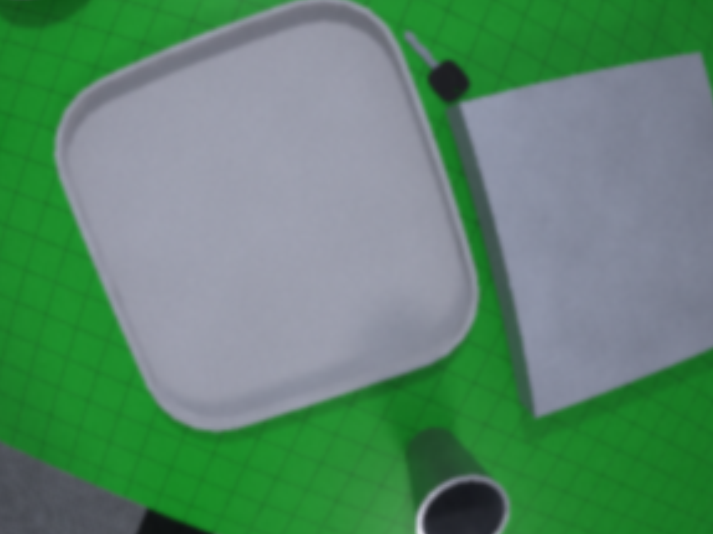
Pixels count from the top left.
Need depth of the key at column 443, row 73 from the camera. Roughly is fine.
41 centimetres.

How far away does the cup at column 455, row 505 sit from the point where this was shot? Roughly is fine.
41 centimetres, roughly.

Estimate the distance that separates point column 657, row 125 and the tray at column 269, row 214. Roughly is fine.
About 31 centimetres.

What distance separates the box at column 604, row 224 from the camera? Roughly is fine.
Its depth is about 40 centimetres.

